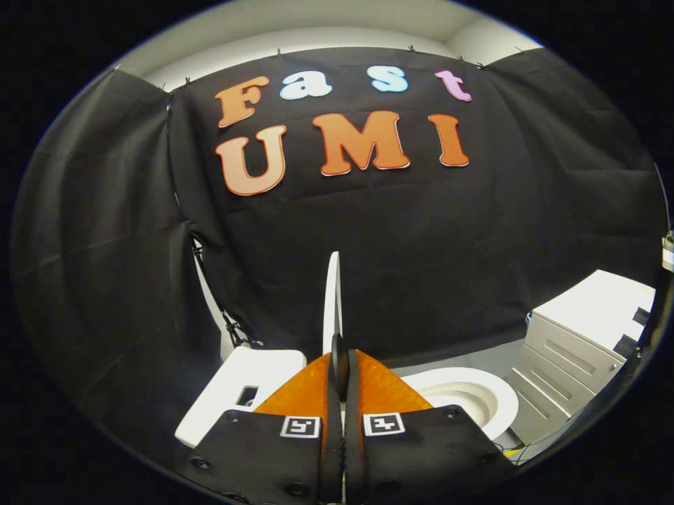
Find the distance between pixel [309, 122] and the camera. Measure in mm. Around 933 mm.
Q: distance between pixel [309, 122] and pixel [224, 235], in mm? Around 816 mm.
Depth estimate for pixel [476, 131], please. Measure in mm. Pixel [476, 131] sits about 912 mm away.
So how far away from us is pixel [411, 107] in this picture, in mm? 905 mm or so.
